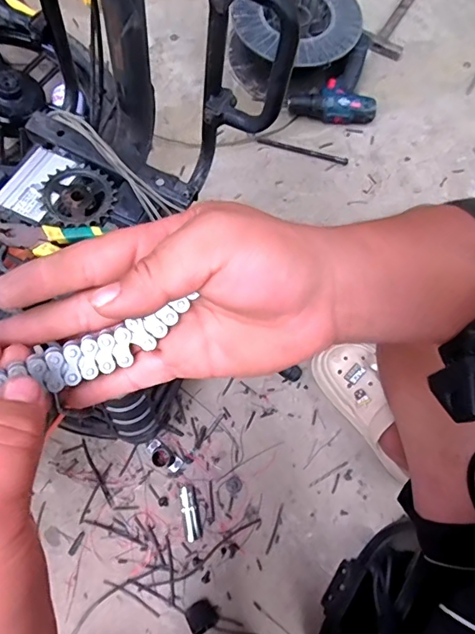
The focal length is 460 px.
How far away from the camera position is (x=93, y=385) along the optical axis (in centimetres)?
23.0

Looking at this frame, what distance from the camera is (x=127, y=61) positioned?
49.0cm

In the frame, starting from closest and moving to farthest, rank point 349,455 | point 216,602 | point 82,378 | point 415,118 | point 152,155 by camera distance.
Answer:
1. point 82,378
2. point 216,602
3. point 349,455
4. point 152,155
5. point 415,118

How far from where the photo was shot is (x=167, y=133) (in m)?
0.980

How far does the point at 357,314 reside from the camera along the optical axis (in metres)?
0.229

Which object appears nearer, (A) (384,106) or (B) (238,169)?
(B) (238,169)

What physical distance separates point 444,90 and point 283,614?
1180 mm

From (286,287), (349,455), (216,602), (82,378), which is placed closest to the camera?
(286,287)

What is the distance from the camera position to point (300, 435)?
0.789m

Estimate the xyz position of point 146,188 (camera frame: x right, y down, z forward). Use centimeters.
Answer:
(-11.1, -15.7, 56.2)

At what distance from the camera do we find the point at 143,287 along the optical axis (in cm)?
19.4

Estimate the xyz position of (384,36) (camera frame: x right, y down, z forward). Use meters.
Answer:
(0.368, -0.702, 1.147)

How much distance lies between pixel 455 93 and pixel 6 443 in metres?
1.293

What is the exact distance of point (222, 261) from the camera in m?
0.190

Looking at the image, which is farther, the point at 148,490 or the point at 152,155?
the point at 152,155

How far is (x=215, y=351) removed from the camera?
0.230m

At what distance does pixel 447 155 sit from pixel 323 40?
377 millimetres

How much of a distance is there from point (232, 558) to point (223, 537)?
34mm

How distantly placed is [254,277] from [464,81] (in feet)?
4.155

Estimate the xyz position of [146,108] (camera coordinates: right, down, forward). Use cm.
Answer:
(-11.2, -25.5, 55.9)

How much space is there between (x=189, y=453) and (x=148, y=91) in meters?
0.542

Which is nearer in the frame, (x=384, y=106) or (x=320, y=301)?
(x=320, y=301)

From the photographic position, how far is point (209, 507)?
2.423 ft
